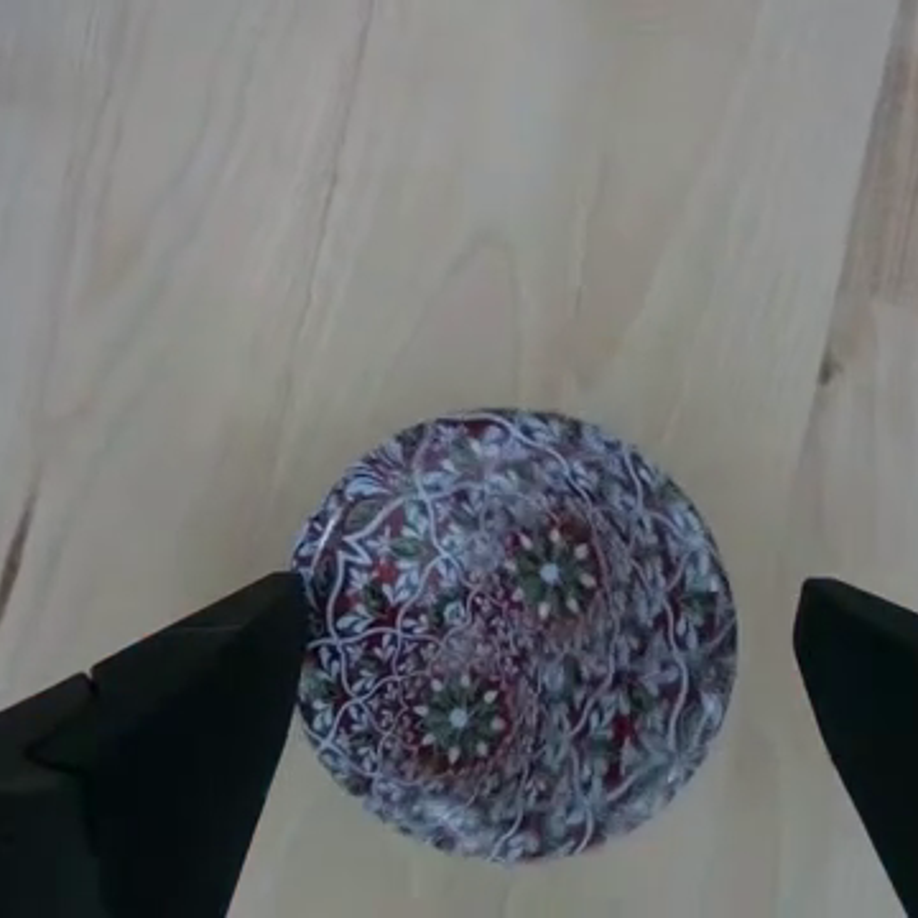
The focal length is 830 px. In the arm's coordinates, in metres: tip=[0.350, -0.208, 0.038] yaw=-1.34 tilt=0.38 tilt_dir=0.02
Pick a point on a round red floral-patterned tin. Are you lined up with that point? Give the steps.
Round red floral-patterned tin: pixel (518, 677)
Where the gripper would land: (548, 611)
Gap right in the image ≈ -0.006 m
Gap up in the image ≈ -0.007 m
Image right, in the arm's axes = (cos(yaw), sin(yaw)) = (cos(-1.34), sin(-1.34)) = (0.229, -0.973)
Image up, in the arm's axes = (-sin(yaw), cos(yaw)) = (0.973, 0.229)
Move = gap right * image right + gap up * image up = -0.006 * (0.229, -0.973) + (-0.007) * (0.973, 0.229) = (-0.008, 0.004) m
Target = tip + move = (0.350, -0.208) + (-0.008, 0.004) = (0.342, -0.204) m
Distance to move = sqrt((-0.008)^2 + 0.004^2) = 0.009 m
Lined up (within 0.02 m)? 0.009 < 0.02, so yes
